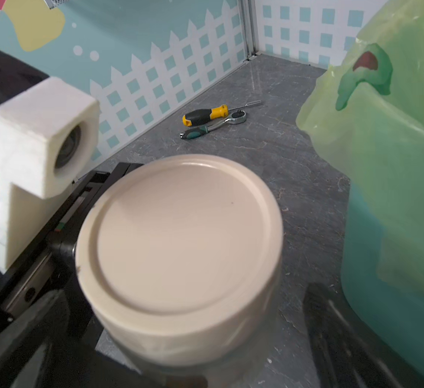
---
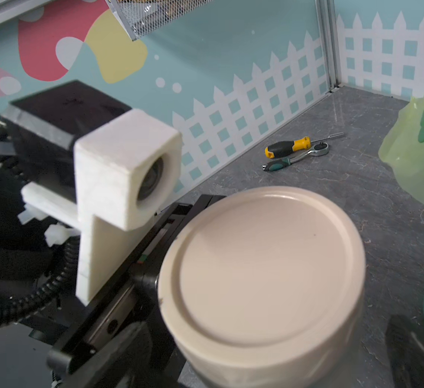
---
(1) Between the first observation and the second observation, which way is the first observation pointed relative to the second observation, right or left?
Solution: Right
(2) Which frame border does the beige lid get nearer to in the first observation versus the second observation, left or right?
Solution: Left
